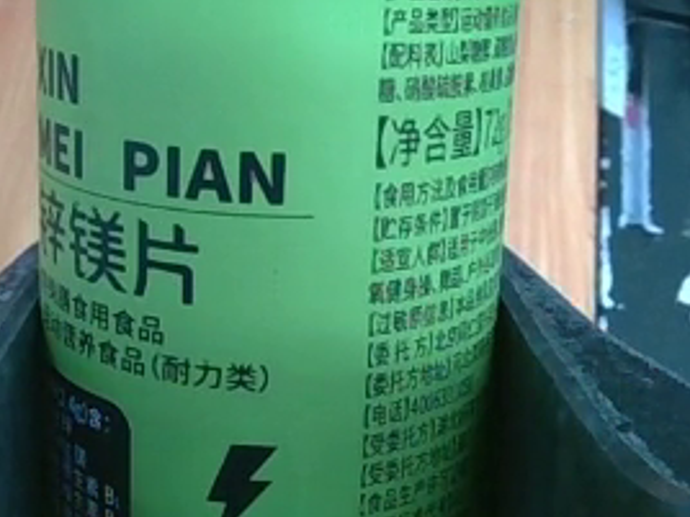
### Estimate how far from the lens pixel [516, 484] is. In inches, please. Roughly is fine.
Approx. 5 inches

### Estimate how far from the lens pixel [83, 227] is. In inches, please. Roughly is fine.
Approx. 4 inches

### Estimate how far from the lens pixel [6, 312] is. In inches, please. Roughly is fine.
Approx. 4 inches

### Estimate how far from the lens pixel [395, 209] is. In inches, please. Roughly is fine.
Approx. 4 inches

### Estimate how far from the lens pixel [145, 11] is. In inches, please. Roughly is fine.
Approx. 4 inches

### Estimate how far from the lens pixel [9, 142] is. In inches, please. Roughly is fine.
Approx. 17 inches

